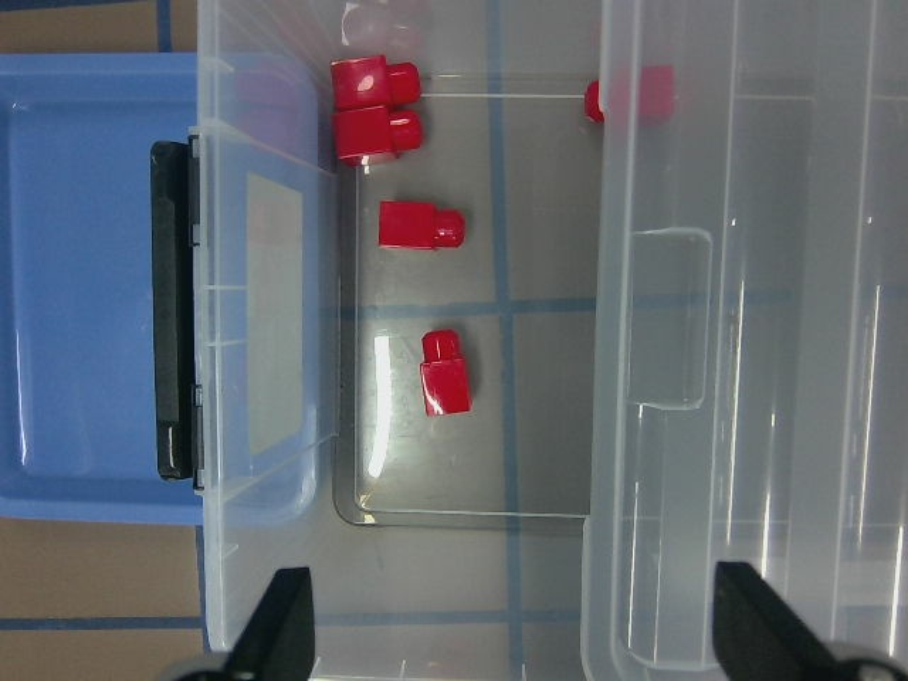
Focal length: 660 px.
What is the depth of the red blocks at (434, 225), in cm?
44.0
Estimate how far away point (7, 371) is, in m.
0.494
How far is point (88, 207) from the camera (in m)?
0.478
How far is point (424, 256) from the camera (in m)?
0.467
